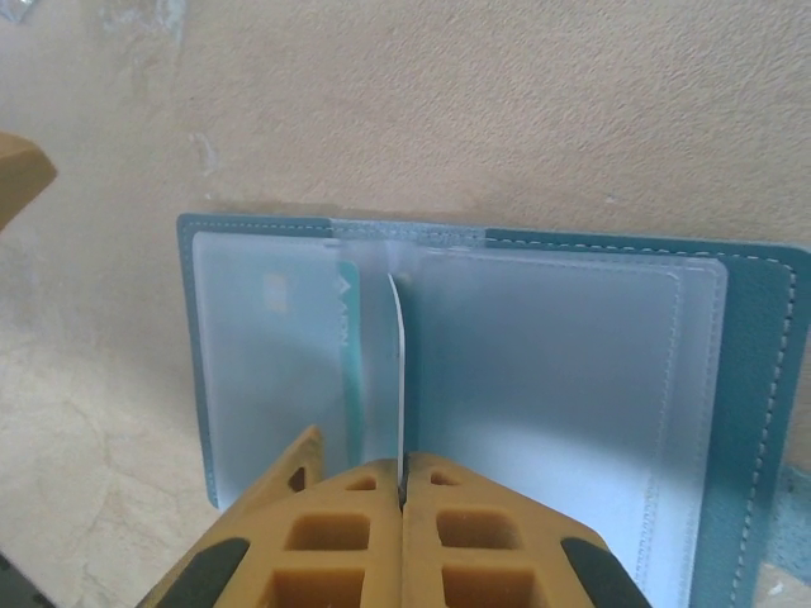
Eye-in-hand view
Q: The thin teal-green plastic credit card at (402, 408) is the destination. Which way should the open teal-blue bifold card holder at (752, 380) be pushed: left or right?
A: left
Q: Picture the gripper moving 61 mm forward the way it points: would its fingertips end up past the thin teal-green plastic credit card at (402, 408)? True or false?
A: True
Q: Should the gripper move down or up in the image if it needs to close in on the open teal-blue bifold card holder at (752, 380)?
A: up
